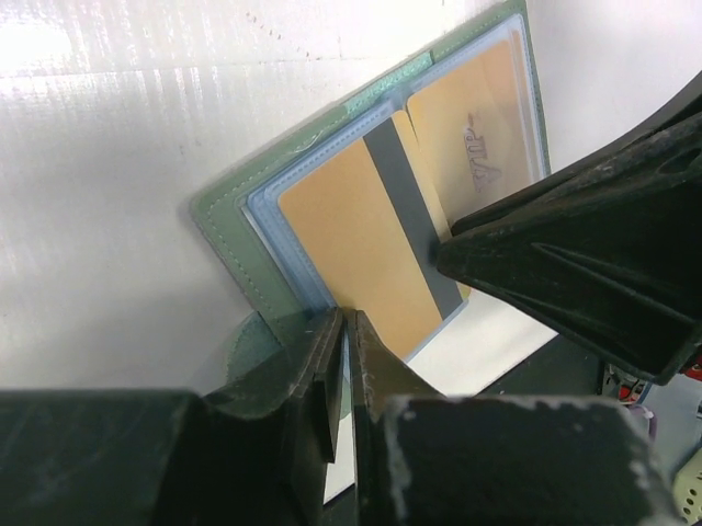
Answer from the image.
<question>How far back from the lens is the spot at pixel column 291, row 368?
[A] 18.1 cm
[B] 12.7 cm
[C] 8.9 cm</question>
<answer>C</answer>
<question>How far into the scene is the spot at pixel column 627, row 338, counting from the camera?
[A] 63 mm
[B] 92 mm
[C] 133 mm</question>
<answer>C</answer>
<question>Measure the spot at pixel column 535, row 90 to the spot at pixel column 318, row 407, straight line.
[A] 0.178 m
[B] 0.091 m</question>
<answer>A</answer>
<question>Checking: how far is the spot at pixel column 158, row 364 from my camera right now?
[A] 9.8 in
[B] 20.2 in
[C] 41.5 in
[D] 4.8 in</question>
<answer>D</answer>
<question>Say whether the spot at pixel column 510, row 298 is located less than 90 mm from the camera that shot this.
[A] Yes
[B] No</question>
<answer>B</answer>
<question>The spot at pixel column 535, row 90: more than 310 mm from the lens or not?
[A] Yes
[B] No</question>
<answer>B</answer>
